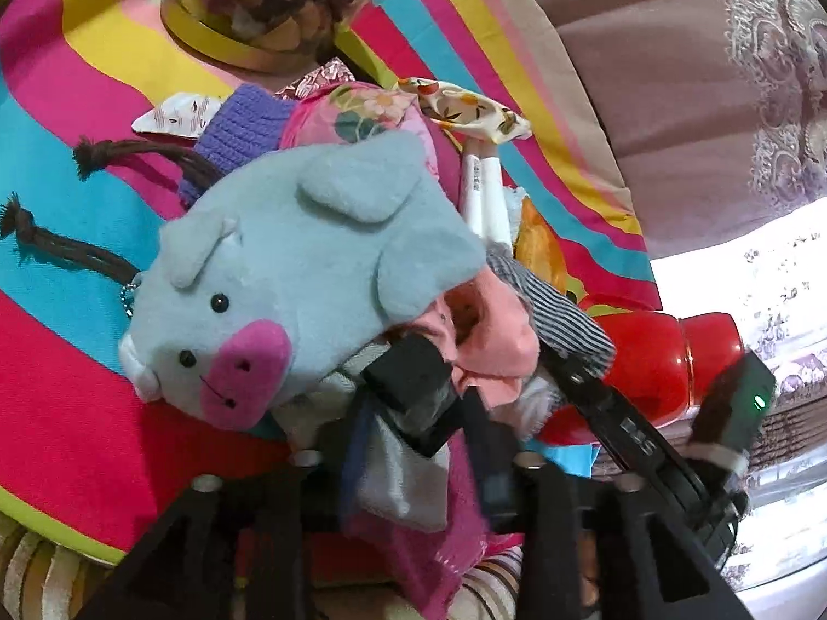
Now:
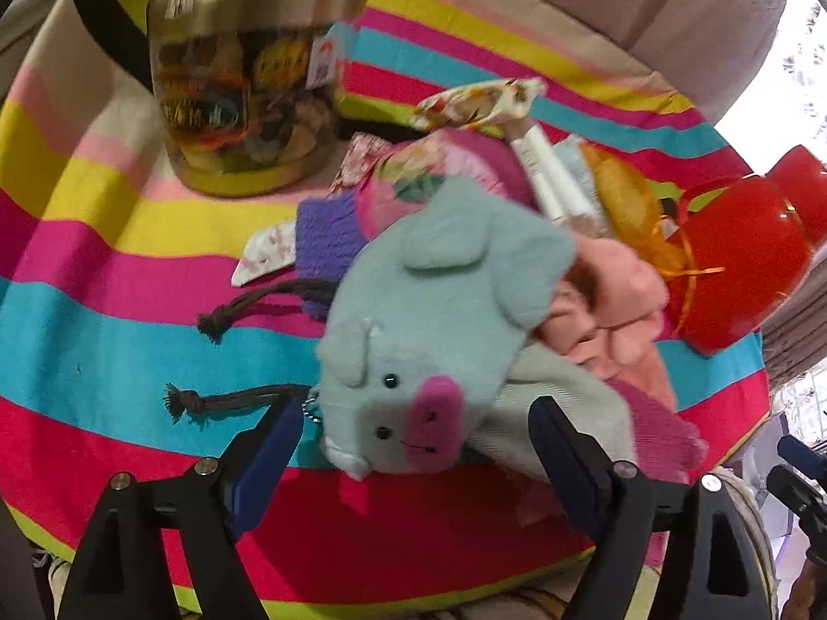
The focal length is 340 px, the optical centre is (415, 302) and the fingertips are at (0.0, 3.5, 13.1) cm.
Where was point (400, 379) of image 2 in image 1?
[231, 306]
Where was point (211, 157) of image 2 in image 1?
[202, 1]
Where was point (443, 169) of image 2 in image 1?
[396, 127]
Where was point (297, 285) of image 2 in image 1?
[186, 158]
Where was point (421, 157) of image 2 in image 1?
[384, 104]
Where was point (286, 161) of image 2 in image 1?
[258, 45]
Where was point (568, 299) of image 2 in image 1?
[441, 321]
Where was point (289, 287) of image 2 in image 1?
[178, 156]
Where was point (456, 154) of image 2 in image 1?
[416, 124]
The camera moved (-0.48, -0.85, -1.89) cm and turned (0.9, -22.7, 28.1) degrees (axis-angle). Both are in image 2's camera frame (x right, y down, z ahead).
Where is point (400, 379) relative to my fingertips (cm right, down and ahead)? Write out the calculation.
Same point in image 1: (231, 306)
Lens distortion: too large to triangulate
Depth by eye: about 11.4 cm
Right of the camera = (x - centre x) * depth / focal length = (400 - 415) * 11.4 / 340 = -0.5 cm
Down from the camera = (y - centre y) * depth / focal length = (379 - 302) * 11.4 / 340 = 2.6 cm
From the fingertips = (right, down, depth) - fingertips = (-0.5, 2.6, 11.4) - (0.0, 3.5, 13.1) = (-0.5, -0.9, -1.7) cm
Would the fingertips close on that exact spot? maybe
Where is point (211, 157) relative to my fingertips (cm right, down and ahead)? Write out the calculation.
Same point in image 1: (202, 1)
Lens distortion: too large to triangulate
Depth by eye: about 15.9 cm
Right of the camera: about -11.9 cm
Down from the camera: about -8.5 cm
From the fingertips = (right, down, depth) - fingertips = (-11.9, -8.5, 15.9) - (0.0, 3.5, 13.1) = (-11.9, -12.0, 2.8) cm
Would the fingertips close on that exact spot? no
